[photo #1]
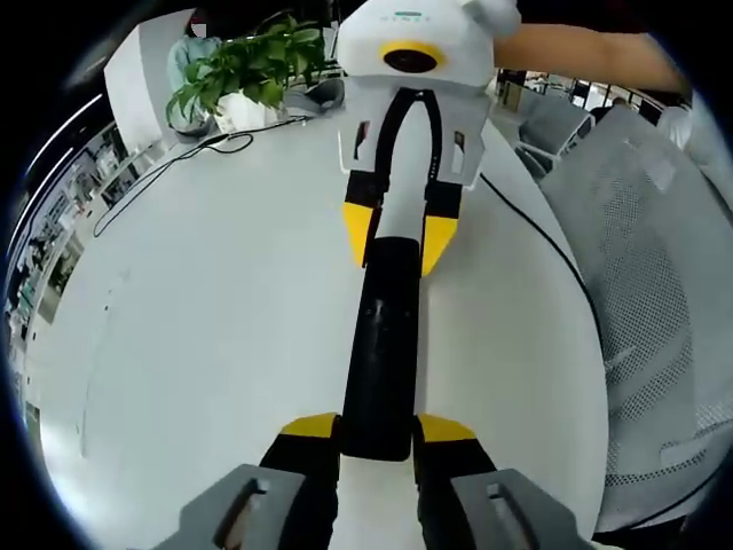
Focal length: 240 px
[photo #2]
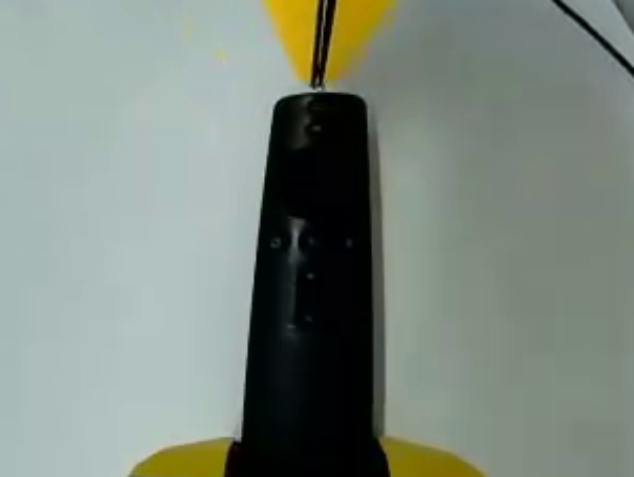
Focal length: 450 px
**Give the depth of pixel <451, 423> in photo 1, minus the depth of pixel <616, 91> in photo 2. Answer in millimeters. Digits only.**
-106

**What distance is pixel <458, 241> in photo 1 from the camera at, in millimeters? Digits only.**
211

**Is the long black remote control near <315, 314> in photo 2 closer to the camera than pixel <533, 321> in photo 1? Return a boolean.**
True

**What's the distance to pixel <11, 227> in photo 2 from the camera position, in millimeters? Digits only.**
168

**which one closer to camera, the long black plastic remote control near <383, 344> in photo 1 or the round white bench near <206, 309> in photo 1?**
long black plastic remote control

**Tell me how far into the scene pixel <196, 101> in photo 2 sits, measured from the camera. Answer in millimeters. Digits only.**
195

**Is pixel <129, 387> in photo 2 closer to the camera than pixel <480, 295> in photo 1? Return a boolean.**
True

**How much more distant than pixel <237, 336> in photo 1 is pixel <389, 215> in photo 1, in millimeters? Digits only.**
65

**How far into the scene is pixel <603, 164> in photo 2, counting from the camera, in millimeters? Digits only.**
174

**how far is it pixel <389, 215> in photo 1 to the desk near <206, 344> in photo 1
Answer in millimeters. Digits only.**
206

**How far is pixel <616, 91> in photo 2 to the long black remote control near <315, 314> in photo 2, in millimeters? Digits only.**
204

